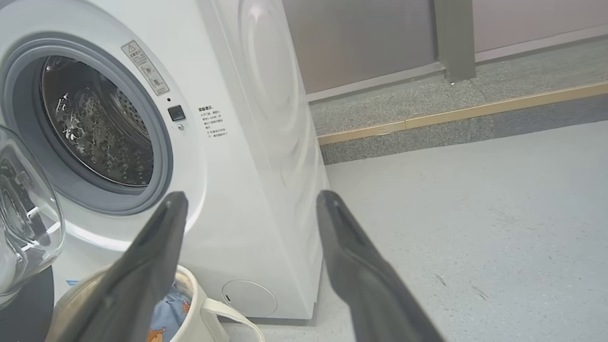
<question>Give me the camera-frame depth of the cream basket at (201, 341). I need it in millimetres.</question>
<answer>521 millimetres.</answer>
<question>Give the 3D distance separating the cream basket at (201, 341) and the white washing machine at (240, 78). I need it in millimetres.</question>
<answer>416 millimetres.</answer>
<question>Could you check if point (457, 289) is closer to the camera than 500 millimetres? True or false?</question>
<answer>False.</answer>
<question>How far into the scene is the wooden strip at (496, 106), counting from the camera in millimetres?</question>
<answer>1029 millimetres.</answer>
